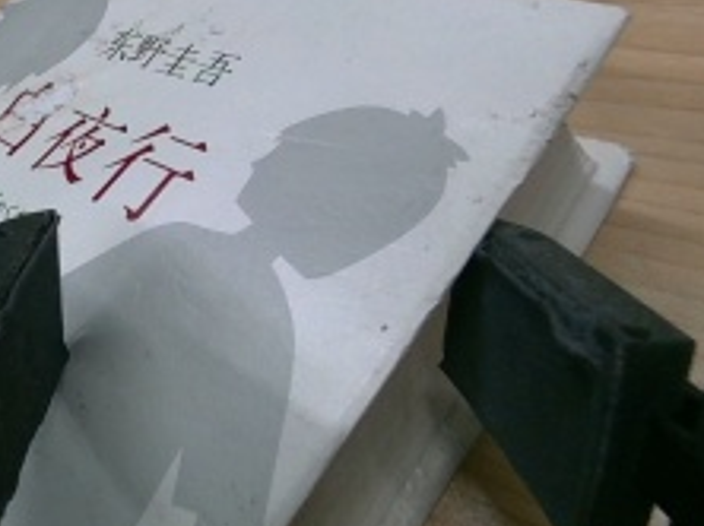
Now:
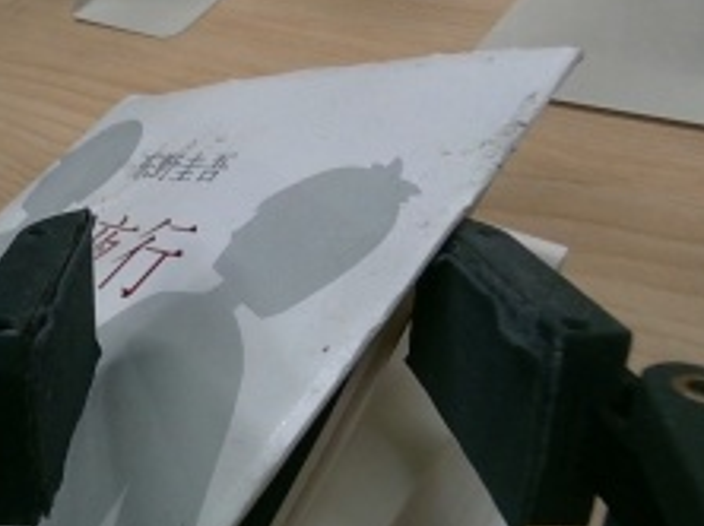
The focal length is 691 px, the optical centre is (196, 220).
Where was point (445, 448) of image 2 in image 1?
hidden
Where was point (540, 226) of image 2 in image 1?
hidden
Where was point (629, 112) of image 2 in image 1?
out of view
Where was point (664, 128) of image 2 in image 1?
out of view
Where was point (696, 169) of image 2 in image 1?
out of view
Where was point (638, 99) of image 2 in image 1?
out of view
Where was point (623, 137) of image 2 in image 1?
out of view
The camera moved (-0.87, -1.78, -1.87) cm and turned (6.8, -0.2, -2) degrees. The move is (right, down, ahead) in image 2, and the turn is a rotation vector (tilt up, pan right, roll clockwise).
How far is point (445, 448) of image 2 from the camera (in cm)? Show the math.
In image 1: hidden, so can't triangulate
Estimated depth: about 14.4 cm
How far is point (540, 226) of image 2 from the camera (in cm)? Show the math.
In image 1: hidden, so can't triangulate
Estimated depth: about 17.6 cm
